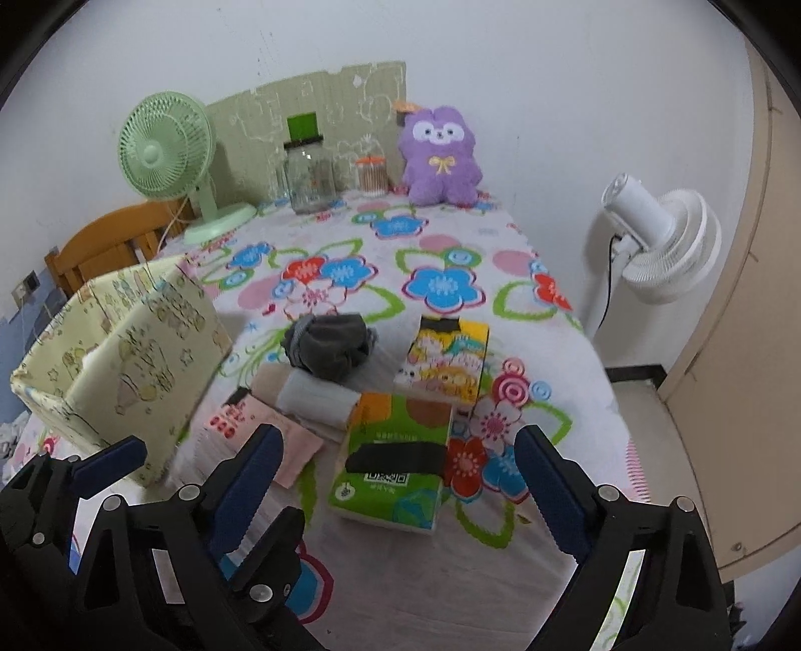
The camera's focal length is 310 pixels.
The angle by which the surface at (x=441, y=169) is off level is 60°.
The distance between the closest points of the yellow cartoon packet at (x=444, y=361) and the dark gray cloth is 3 cm.
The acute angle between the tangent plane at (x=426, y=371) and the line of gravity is 87°.
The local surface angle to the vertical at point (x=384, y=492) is 79°.
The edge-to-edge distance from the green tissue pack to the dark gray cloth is 3 cm.
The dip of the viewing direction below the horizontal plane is 40°.
